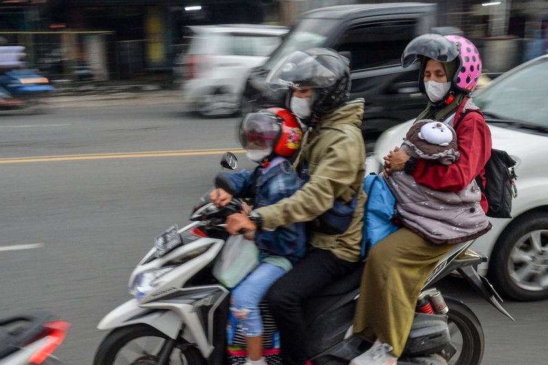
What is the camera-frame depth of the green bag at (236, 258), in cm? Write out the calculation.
Edge pixels: (252, 240), (227, 288)
Physical span across the view ≈ 24.7 cm
Span in pixels = sqrt((252 - 227)^2 + (288 - 240)^2) = 54 px
Focal length ≈ 680 px
Depth = focal length * physical span / span in pixels = 680 * 24.7 / 54 = 311.0 cm
